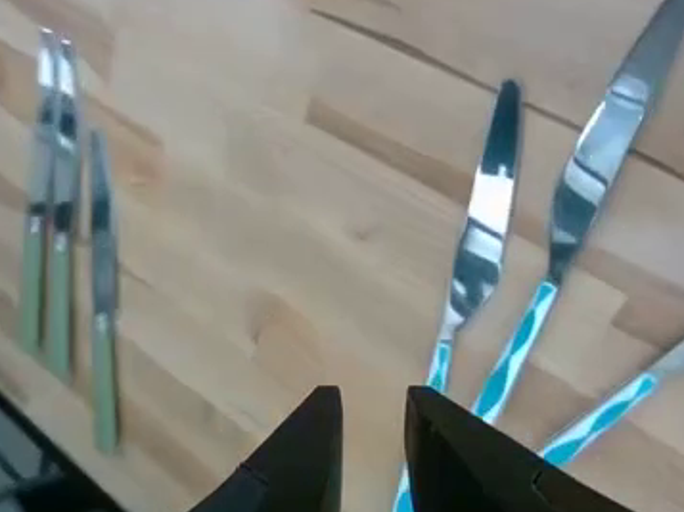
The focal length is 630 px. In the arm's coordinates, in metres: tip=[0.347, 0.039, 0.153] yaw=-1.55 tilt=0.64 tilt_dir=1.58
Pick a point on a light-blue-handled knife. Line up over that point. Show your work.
Light-blue-handled knife: at (629, 102)
Where the gripper would land: (614, 248)
Offset right in the picture ≈ -0.003 m
Offset up in the picture ≈ 0.050 m
Picture right, in the arm's axes = (cos(yaw), sin(yaw)) = (cos(-1.55), sin(-1.55)) = (0.021, -1.000)
Picture up, in the arm's axes = (-sin(yaw), cos(yaw)) = (1.000, 0.021)
Move = offset right · picture right + offset up · picture up = -0.003 · (0.021, -1.000) + 0.050 · (1.000, 0.021) = (0.050, 0.004) m
Goal = tip + move = (0.347, 0.039) + (0.050, 0.004) = (0.397, 0.043) m
Distance to move = √(0.050² + 0.004²) = 0.050 m
Lined up already (within 0.02 m)? 0.050 ≥ 0.02, so no
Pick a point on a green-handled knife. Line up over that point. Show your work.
Green-handled knife: at (102, 179)
Where the gripper would land: (614, 248)
Offset right in the picture ≈ -0.279 m
Offset up in the picture ≈ 0.004 m
Picture right, in the arm's axes = (cos(yaw), sin(yaw)) = (cos(-1.55), sin(-1.55)) = (0.021, -1.000)
Picture up, in the arm's axes = (-sin(yaw), cos(yaw)) = (1.000, 0.021)
Move = offset right · picture right + offset up · picture up = -0.279 · (0.021, -1.000) + 0.004 · (1.000, 0.021) = (-0.002, 0.279) m
Goal = tip + move = (0.347, 0.039) + (-0.002, 0.279) = (0.345, 0.318) m
Distance to move = √((-0.002)² + 0.279²) = 0.279 m
Lined up already (within 0.02 m)? 0.279 ≥ 0.02, so no
